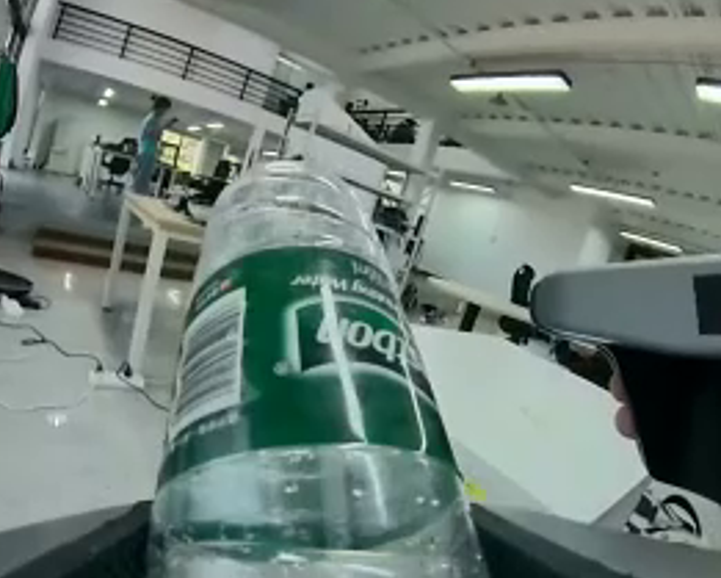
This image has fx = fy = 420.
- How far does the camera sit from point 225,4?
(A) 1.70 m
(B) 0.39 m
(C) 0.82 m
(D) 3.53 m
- D
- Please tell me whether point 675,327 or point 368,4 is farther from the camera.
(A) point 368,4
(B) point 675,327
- A
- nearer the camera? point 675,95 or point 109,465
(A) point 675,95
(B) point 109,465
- B
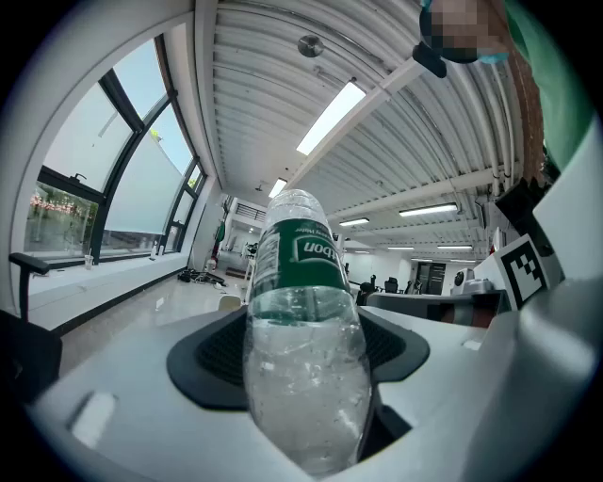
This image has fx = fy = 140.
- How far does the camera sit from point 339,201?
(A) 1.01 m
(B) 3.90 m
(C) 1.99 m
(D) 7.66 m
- B
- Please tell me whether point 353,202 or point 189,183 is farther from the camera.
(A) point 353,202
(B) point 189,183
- A
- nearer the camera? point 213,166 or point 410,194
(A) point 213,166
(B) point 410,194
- B
